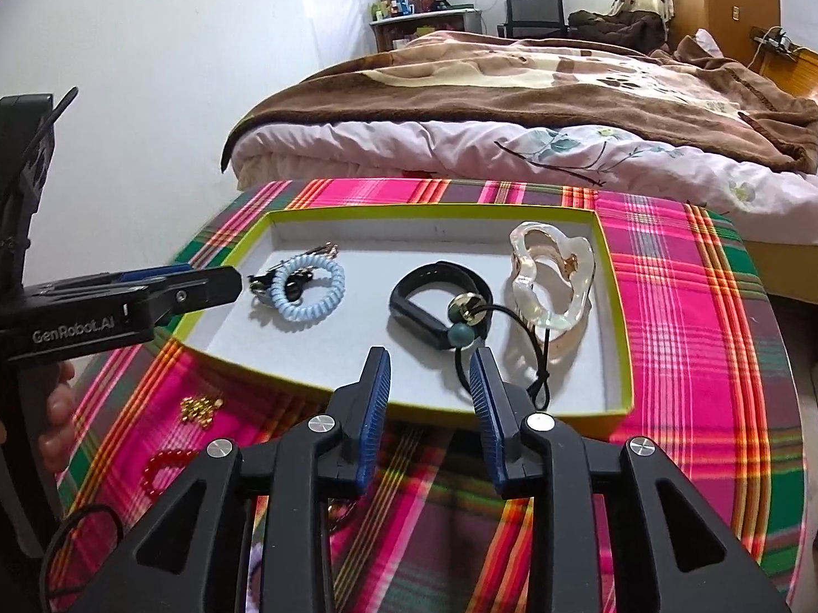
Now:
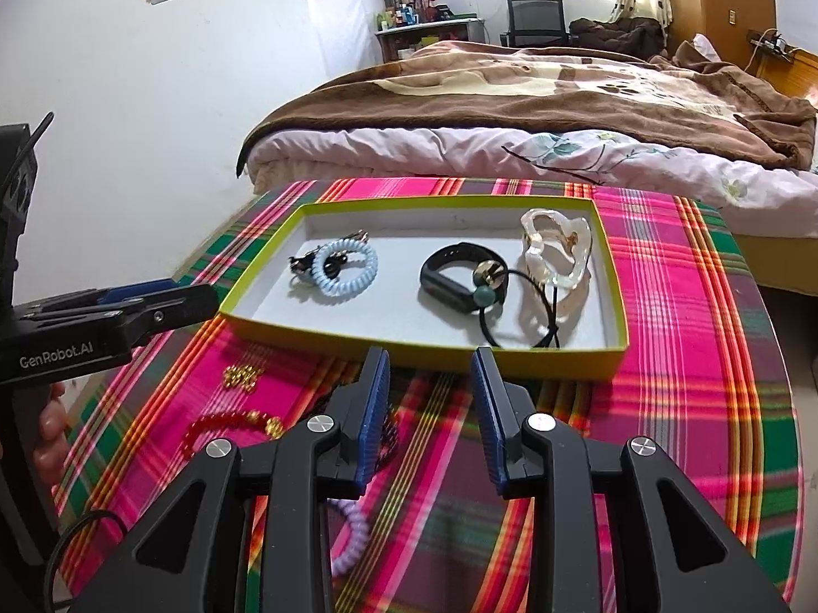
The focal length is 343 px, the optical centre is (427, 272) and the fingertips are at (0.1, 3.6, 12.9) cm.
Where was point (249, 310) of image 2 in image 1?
[208, 334]
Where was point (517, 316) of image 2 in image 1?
[502, 354]
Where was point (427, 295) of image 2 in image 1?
[397, 326]
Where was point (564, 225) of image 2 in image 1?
[561, 244]
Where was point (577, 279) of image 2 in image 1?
[574, 319]
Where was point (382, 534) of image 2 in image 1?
[341, 598]
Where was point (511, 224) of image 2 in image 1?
[499, 238]
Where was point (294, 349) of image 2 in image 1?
[251, 382]
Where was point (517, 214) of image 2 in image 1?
[506, 227]
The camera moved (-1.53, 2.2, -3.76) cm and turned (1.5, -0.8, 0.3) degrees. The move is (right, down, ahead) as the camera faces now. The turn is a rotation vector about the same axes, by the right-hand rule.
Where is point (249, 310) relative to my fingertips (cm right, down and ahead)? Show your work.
Same point in image 1: (208, 334)
Lens distortion: too large to triangulate
Estimated depth ≈ 26.1 cm
Right of the camera ≈ -15.0 cm
Down from the camera ≈ 3.3 cm
From the fingertips = (right, down, depth) − fingertips = (-15.0, 3.3, 26.1) − (0.1, 3.6, 12.9) = (-15.1, -0.3, 13.2) cm
Would the fingertips close on that exact spot? no
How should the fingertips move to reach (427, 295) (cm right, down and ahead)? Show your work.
Same point in image 1: (397, 326)
Lens distortion: small
Corrected for the turn = (397, 326) rotated by (-1.5, 0.8, -0.3) degrees = (402, 335)
Shift in y = 335 − 295 = 40 px
Pixels from centre = 335 − 272 = 63 px
Depth = (focal length × move down − pixels from centre × move ahead) / shift = (343 × 2.2 − 63 × (-3.76)) / 40 = (754.6 − (-236.88)) / 40 = 991.48 / 40 = 24.8 cm
Right of the camera = (x − centre x) × depth / focal length = (427 − 427) × 24.8 / 343 = 0.0 cm
Down from the camera = (y − centre y) × depth / focal length = (295 − 272) × 24.8 / 343 = 1.7 cm
From the fingertips = (right, down, depth) − fingertips = (0.0, 1.7, 24.8) − (0.1, 3.6, 12.9) = (-0.1, -1.9, 11.9) cm
Would the fingertips close on that exact spot? no
